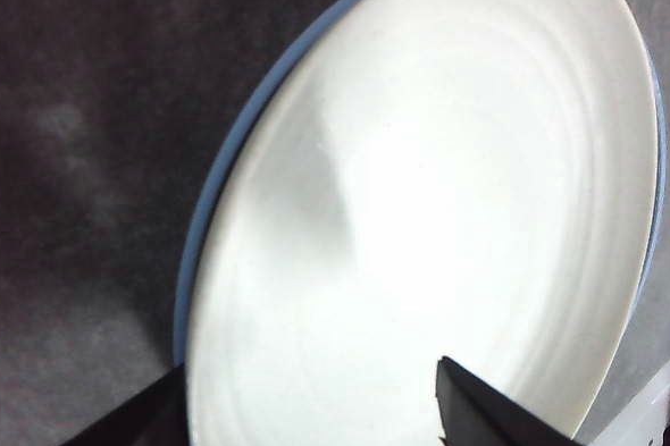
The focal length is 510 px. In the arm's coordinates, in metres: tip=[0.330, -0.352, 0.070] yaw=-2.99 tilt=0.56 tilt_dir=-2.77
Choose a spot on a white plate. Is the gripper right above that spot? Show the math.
White plate: pixel (424, 238)
Where the gripper would land: (280, 342)
Offset right in the image: about 0.055 m
Offset up in the image: about 0.022 m
Image right, in the arm's axes = (cos(yaw), sin(yaw)) = (cos(-2.99), sin(-2.99)) = (-0.989, -0.151)
Image up, in the arm's axes = (-sin(yaw), cos(yaw)) = (0.151, -0.989)
Move = offset right * image right + offset up * image up = 0.055 * (-0.989, -0.151) + 0.022 * (0.151, -0.989) = (-0.051, -0.030) m
Target = tip + move = (0.330, -0.352) + (-0.051, -0.030) = (0.279, -0.382) m
Distance to move = sqrt((-0.051)^2 + (-0.030)^2) = 0.059 m
Lined up (within 0.02 m)? 0.059 >= 0.02, so no
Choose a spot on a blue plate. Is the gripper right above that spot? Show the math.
Blue plate: pixel (190, 249)
Where the gripper would land: (280, 342)
Offset right in the image: about -0.017 m
Offset up in the image: about 0.025 m
Image right, in the arm's axes = (cos(yaw), sin(yaw)) = (cos(-2.99), sin(-2.99)) = (-0.989, -0.151)
Image up, in the arm's axes = (-sin(yaw), cos(yaw)) = (0.151, -0.989)
Move = offset right * image right + offset up * image up = -0.017 * (-0.989, -0.151) + 0.025 * (0.151, -0.989) = (0.021, -0.022) m
Target = tip + move = (0.330, -0.352) + (0.021, -0.022) = (0.351, -0.374) m
Distance to move = sqrt(0.021^2 + (-0.022)^2) = 0.030 m
Lined up (within 0.02 m)? 0.030 >= 0.02, so no
